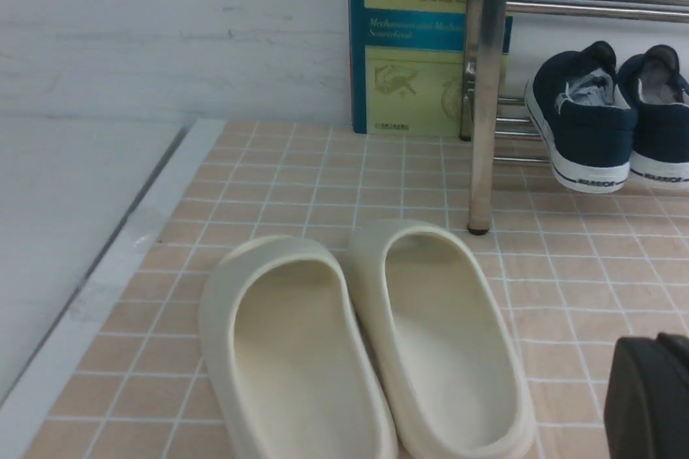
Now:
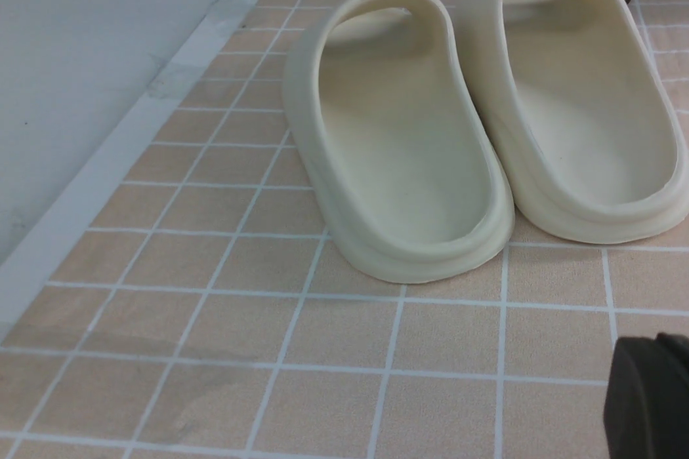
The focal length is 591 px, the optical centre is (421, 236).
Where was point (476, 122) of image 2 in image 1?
[366, 369]
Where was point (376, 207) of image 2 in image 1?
[283, 451]
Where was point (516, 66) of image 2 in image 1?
[400, 300]
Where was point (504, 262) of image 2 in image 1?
out of view
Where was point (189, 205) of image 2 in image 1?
[111, 442]
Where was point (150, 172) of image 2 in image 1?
[73, 406]
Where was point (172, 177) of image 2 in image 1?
[94, 411]
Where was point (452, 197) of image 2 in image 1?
[347, 438]
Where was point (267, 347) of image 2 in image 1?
out of view
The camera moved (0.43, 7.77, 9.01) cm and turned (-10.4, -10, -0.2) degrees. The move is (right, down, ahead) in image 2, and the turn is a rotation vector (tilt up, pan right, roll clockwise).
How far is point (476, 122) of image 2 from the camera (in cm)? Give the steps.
Match in image 1: (366, 369)
Lens distortion: small
With the camera's turn undone = (366, 369) rotated by (10.4, 10, 0.2) degrees = (470, 259)
Shift in y = 259 - 122 = 137 px
Pixels from centre = 259 - 236 = 23 px
Depth = (focal length * move down - pixels from centre * move ahead) / shift = (591 * 7.77 - 23 * 9.01) / 137 = (4592.07 - 207.23) / 137 = 4384.84 / 137 = 32.0 cm
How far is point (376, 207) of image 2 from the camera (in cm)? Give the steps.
Match in image 1: (283, 451)
Lens distortion: small
With the camera's turn undone = (283, 451) rotated by (10.4, 10, 0.2) degrees = (392, 332)
Shift in y = 332 - 207 = 125 px
Pixels from centre = 332 - 236 = 96 px
Depth = (focal length * move down - pixels from centre * move ahead) / shift = (591 * 7.77 - 96 * 9.01) / 125 = (4592.07 - 864.96) / 125 = 3727.11 / 125 = 29.8 cm
